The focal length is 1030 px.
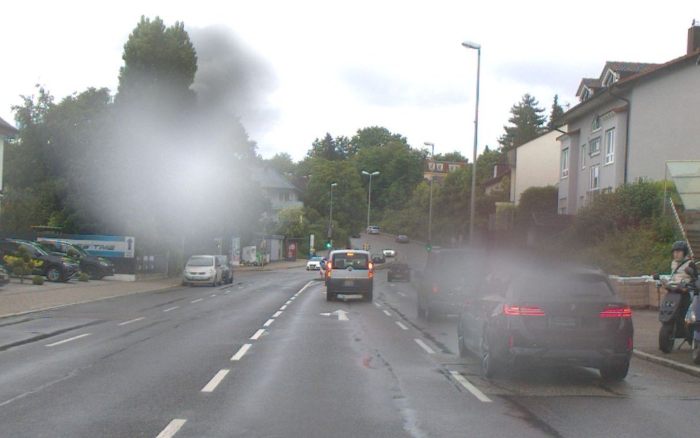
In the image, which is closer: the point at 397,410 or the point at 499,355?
the point at 397,410

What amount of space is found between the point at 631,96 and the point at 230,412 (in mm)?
42144

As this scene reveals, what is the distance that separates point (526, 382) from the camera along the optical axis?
504 inches

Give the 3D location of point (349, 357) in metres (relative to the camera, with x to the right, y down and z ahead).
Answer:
(-0.01, 2.04, 15.81)

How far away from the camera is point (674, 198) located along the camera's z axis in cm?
4075

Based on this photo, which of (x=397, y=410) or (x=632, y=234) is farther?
(x=632, y=234)

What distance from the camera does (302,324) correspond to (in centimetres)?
2365

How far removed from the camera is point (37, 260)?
43.4 meters

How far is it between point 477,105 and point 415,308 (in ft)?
45.7

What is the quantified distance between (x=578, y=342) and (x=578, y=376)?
0.42 m

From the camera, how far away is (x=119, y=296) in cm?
3826

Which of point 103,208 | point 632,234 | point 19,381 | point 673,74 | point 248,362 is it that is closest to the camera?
point 19,381

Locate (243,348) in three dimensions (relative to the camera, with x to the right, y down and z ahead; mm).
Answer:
(-1778, 2064, 17141)

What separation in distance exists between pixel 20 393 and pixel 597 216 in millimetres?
30655

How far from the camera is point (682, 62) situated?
4866 centimetres

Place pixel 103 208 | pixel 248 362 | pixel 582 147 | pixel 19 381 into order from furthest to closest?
1. pixel 582 147
2. pixel 103 208
3. pixel 248 362
4. pixel 19 381

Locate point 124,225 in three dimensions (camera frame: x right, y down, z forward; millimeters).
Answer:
(-12076, 334, 55023)

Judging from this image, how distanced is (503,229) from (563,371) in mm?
49441

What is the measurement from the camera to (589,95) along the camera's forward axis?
58.0 meters

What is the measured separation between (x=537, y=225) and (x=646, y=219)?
1521 cm

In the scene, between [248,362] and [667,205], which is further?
[667,205]

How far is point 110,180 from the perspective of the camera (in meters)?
55.3

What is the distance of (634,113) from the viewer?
48.9 m
